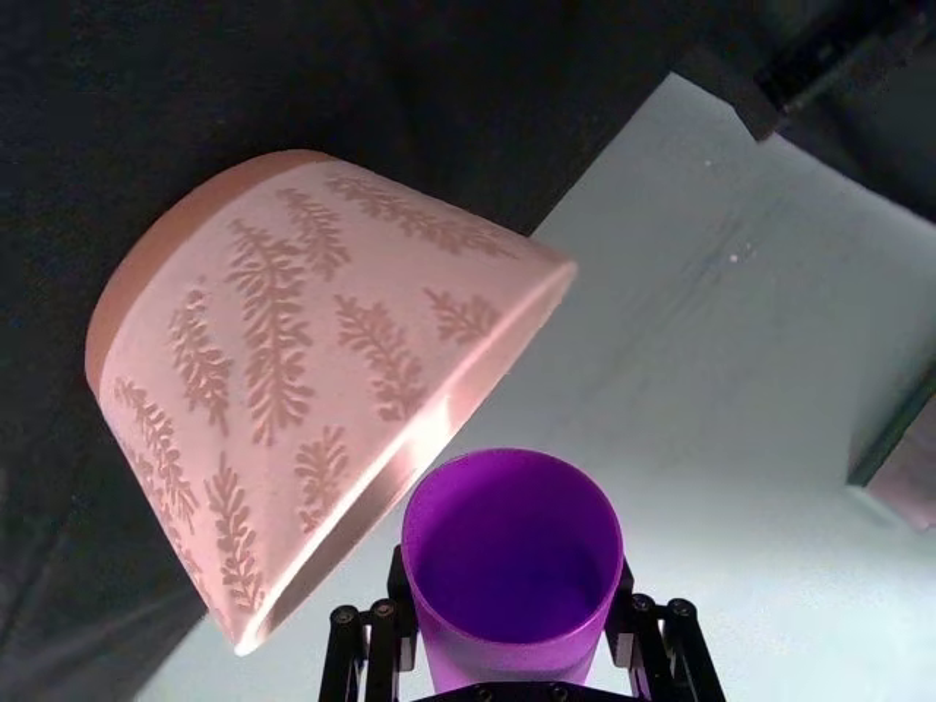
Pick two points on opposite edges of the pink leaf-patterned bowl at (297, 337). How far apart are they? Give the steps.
Real size ~ 10.0 cm
Opposite edges: (154, 508), (417, 193)
Apparent size = sqrt((417 - 154)**2 + (508 - 193)**2) = 410 px
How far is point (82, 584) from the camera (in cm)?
24.2
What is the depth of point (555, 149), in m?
0.368
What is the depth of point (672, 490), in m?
0.754
